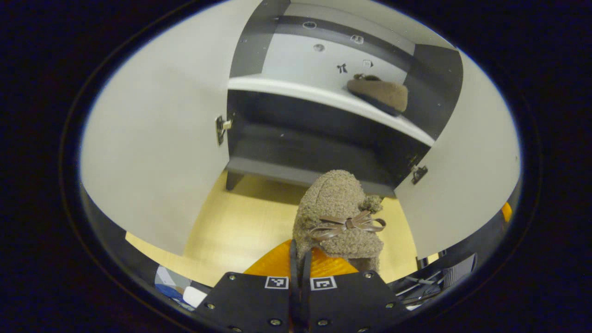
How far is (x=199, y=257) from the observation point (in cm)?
19.3

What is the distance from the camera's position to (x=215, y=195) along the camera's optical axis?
11.97 inches

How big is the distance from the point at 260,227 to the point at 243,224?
0.034m

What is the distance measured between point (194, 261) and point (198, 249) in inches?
1.30

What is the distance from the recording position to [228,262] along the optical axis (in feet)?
0.669

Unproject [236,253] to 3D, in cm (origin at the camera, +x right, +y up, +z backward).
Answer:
(-11.4, -18.5, -22.0)

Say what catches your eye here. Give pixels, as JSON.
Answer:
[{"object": "shoe cabinet", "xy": [323, 97]}, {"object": "fuzzy shoe", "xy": [340, 217]}]

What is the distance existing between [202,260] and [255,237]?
133mm

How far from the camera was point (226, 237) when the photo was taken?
239 millimetres

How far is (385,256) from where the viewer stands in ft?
0.800

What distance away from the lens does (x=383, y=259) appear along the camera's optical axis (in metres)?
0.239

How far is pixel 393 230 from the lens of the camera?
305 mm

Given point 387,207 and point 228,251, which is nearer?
point 228,251

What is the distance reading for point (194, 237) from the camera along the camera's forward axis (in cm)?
22.5

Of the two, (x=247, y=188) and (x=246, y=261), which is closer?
(x=246, y=261)

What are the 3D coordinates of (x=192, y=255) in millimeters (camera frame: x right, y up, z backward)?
(-208, -200, -190)

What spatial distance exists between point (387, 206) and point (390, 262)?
0.627 feet
